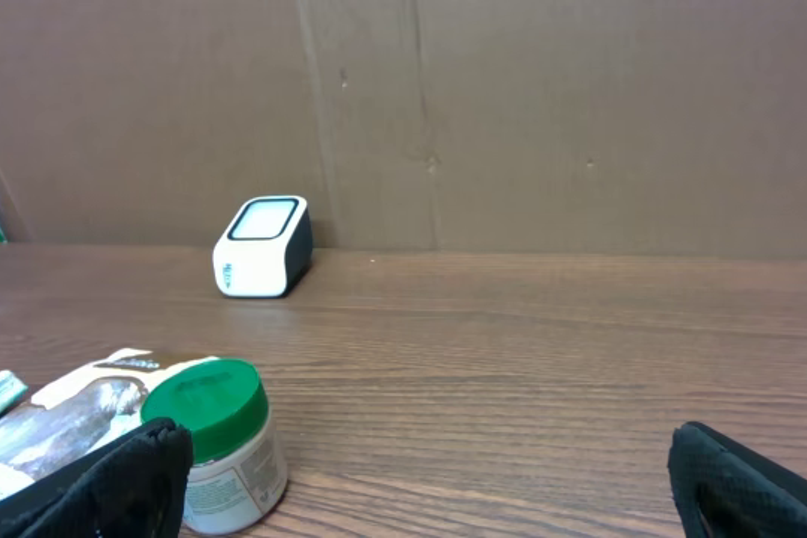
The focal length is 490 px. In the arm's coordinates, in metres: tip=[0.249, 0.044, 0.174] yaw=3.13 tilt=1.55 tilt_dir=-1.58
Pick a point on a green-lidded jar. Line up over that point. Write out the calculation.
Green-lidded jar: pixel (212, 398)
Going straight down, the gripper lands: below the picture
Error right in the picture ≈ -0.138 m
Error up in the picture ≈ 0.142 m
Picture right, in the arm's axes = (cos(yaw), sin(yaw)) = (cos(3.13), sin(3.13)) = (-1.000, 0.012)
Picture up, in the arm's axes = (-sin(yaw), cos(yaw)) = (-0.012, -1.000)
Move = error right × picture right + error up × picture up = -0.138 × (-1.000, 0.012) + 0.142 × (-0.012, -1.000) = (0.136, -0.144) m
Target = tip + move = (0.249, 0.044) + (0.136, -0.144) = (0.385, -0.100) m
Distance to move = √(0.136² + (-0.144)²) = 0.198 m
Lined up before moving (within 0.02 m)? 0.198 ≥ 0.02, so no
